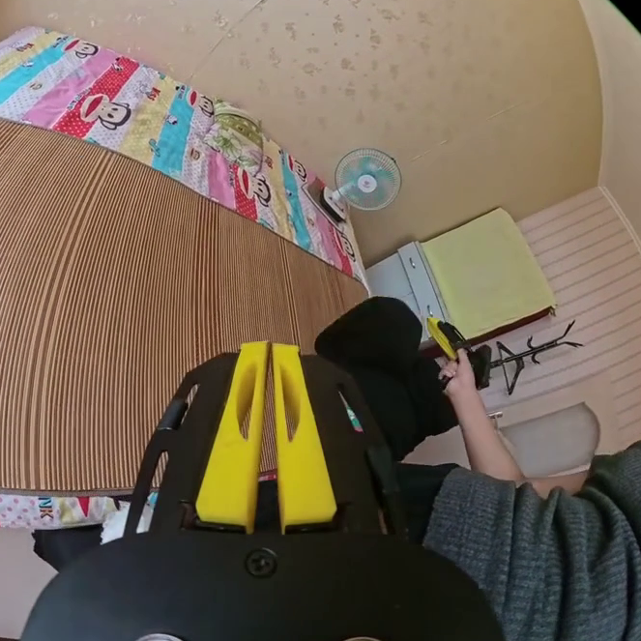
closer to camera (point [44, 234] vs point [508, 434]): point [44, 234]
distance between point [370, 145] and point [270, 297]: 127.9cm
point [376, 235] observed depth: 227.9cm
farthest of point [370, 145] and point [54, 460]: point [370, 145]
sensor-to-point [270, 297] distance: 81.8cm
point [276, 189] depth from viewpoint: 112.9cm
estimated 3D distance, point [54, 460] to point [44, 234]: 41.1cm
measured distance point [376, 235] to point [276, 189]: 134.0cm
